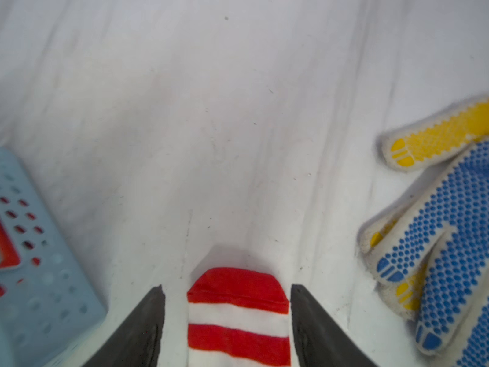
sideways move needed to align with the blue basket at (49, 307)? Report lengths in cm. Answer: left: 11.4 cm
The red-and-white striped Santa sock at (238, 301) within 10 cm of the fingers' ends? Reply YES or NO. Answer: YES
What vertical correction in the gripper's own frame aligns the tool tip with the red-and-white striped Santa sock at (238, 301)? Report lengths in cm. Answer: down: 5.6 cm
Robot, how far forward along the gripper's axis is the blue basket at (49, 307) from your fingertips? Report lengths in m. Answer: 0.020 m
